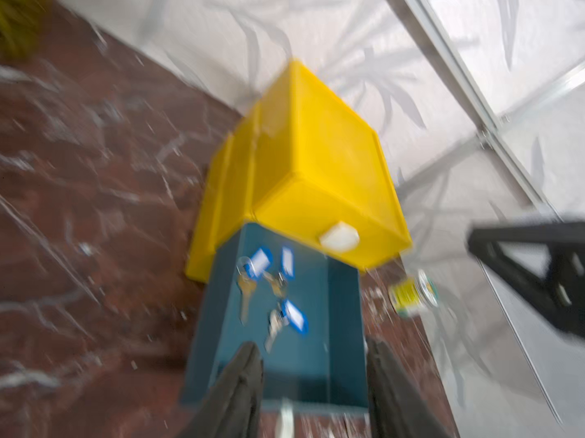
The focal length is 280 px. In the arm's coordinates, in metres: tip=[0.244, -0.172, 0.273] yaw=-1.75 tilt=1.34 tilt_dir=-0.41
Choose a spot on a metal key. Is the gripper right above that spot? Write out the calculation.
Metal key: at (247, 284)
Spot straight below the gripper: (95, 433)
Error right in the image ≈ 0.074 m
Error up in the image ≈ 0.125 m
Image right, in the arm's axes = (cos(yaw), sin(yaw)) = (cos(-1.75), sin(-1.75)) = (-0.178, -0.984)
Image up, in the arm's axes = (-sin(yaw), cos(yaw)) = (0.984, -0.178)
Move = error right · image right + error up · image up = 0.074 · (-0.178, -0.984) + 0.125 · (0.984, -0.178) = (0.110, -0.095) m
Goal = tip + move = (0.244, -0.172) + (0.110, -0.095) = (0.354, -0.267) m
Distance to move = √(0.110² + (-0.095)²) = 0.145 m
Lined up (within 0.02 m)? 0.145 ≥ 0.02, so no
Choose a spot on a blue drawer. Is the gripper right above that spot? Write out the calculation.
Blue drawer: at (313, 366)
Spot straight below the gripper: (95, 433)
Error right in the image ≈ 0.185 m
Error up in the image ≈ 0.067 m
Image right, in the arm's axes = (cos(yaw), sin(yaw)) = (cos(-1.75), sin(-1.75)) = (-0.178, -0.984)
Image up, in the arm's axes = (-sin(yaw), cos(yaw)) = (0.984, -0.178)
Move = error right · image right + error up · image up = 0.185 · (-0.178, -0.984) + 0.067 · (0.984, -0.178) = (0.033, -0.194) m
Goal = tip + move = (0.244, -0.172) + (0.033, -0.194) = (0.277, -0.366) m
Distance to move = √(0.033² + (-0.194)²) = 0.197 m
Lined up (within 0.02 m)? 0.197 ≥ 0.02, so no
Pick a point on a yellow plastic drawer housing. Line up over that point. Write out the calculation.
Yellow plastic drawer housing: at (300, 172)
Spot straight below the gripper: (95, 433)
Error right in the image ≈ 0.026 m
Error up in the image ≈ 0.147 m
Image right, in the arm's axes = (cos(yaw), sin(yaw)) = (cos(-1.75), sin(-1.75)) = (-0.178, -0.984)
Image up, in the arm's axes = (-sin(yaw), cos(yaw)) = (0.984, -0.178)
Move = error right · image right + error up · image up = 0.026 · (-0.178, -0.984) + 0.147 · (0.984, -0.178) = (0.140, -0.052) m
Goal = tip + move = (0.244, -0.172) + (0.140, -0.052) = (0.384, -0.224) m
Distance to move = √(0.140² + (-0.052)²) = 0.149 m
Lined up already (within 0.02 m)? 0.149 ≥ 0.02, so no
